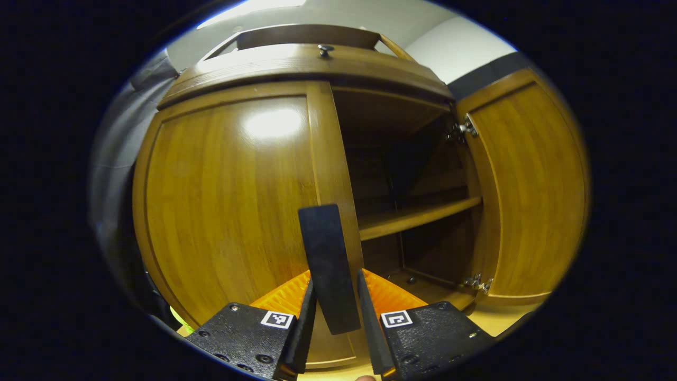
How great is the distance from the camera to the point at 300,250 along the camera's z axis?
129 mm

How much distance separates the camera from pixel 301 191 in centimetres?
13.4

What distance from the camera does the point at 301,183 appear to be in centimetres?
13.5

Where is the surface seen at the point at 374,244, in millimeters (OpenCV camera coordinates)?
(108, 175, 477)

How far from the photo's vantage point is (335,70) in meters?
0.17

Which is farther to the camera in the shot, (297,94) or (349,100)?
(349,100)

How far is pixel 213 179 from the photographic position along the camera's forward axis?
0.12 meters

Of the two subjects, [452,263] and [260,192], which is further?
[452,263]

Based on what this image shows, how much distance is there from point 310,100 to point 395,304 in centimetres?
20.8

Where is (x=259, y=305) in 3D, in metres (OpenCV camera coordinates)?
(-0.047, 0.076, 0.072)

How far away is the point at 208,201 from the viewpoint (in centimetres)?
11.3

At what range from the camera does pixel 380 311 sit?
0.227ft

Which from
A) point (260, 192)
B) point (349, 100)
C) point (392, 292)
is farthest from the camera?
point (349, 100)

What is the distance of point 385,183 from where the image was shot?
0.51 m

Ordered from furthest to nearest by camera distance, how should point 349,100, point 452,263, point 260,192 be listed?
point 452,263
point 349,100
point 260,192

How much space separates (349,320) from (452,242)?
0.34 metres

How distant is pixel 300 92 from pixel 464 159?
1.091ft

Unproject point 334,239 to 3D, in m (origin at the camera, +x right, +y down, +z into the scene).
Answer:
(-0.002, 0.034, 0.105)

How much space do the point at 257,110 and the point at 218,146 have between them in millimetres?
56

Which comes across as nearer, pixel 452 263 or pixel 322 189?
pixel 322 189

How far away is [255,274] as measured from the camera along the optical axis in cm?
11.5

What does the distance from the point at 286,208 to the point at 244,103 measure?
0.13 m

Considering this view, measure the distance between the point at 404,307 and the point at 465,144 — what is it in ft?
1.15
